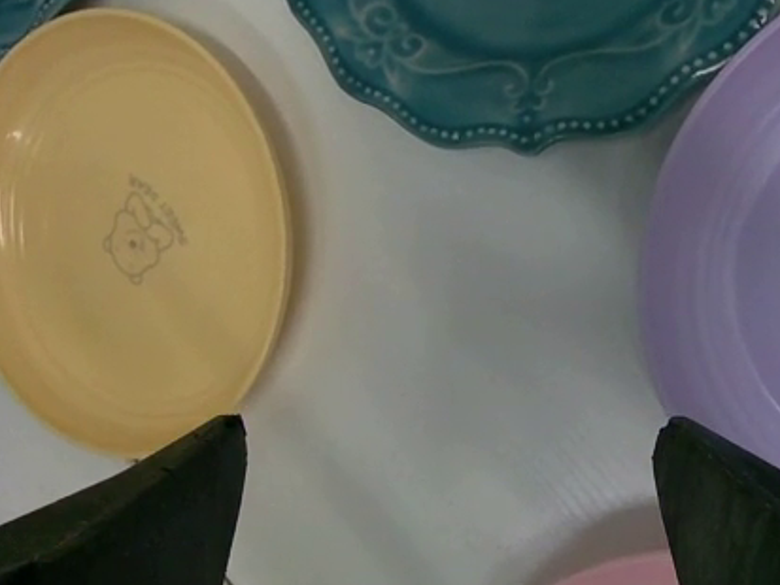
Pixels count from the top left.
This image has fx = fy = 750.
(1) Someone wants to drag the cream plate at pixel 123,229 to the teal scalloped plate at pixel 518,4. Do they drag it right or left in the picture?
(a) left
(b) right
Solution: b
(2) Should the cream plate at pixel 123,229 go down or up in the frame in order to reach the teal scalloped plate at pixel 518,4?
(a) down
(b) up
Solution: b
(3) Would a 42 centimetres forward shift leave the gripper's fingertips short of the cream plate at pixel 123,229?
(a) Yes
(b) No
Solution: b
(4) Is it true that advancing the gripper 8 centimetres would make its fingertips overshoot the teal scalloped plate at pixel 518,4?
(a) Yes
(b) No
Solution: b
